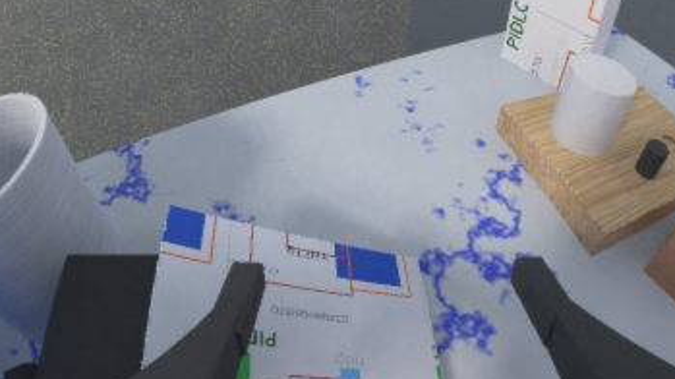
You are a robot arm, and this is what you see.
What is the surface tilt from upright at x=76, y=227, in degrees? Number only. 0
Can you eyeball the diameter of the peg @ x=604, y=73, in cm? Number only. 4
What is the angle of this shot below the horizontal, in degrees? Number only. 50
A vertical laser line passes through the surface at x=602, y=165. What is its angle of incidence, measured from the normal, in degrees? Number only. 2
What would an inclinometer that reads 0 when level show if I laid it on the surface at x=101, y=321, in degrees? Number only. 0
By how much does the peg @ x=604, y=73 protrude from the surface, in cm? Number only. 4
